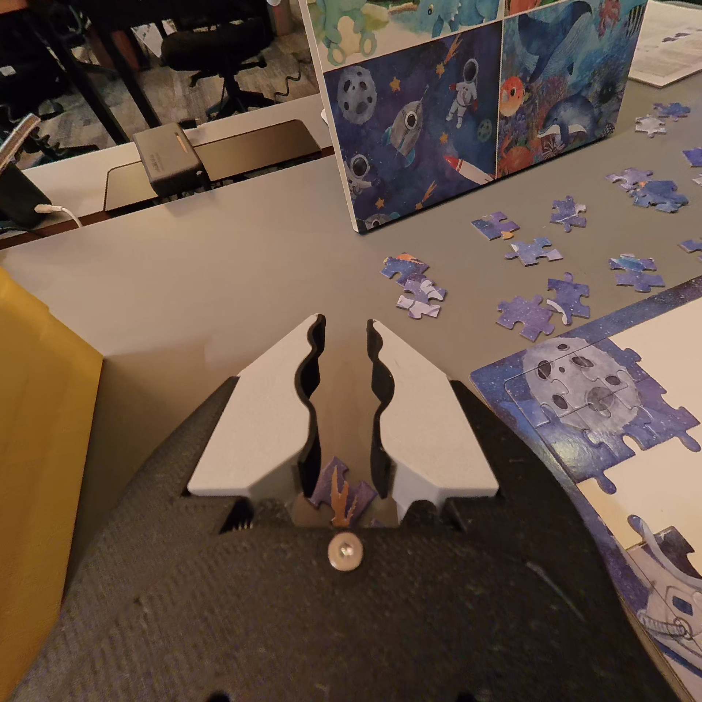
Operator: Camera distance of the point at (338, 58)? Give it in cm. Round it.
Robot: About 20 cm.
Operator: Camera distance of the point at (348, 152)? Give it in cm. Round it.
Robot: About 23 cm.
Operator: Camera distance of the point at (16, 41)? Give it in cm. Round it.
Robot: About 120 cm.
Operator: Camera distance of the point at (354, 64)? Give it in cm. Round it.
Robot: About 20 cm.
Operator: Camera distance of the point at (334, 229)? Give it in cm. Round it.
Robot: About 28 cm.
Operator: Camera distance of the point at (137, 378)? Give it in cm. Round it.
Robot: About 21 cm.
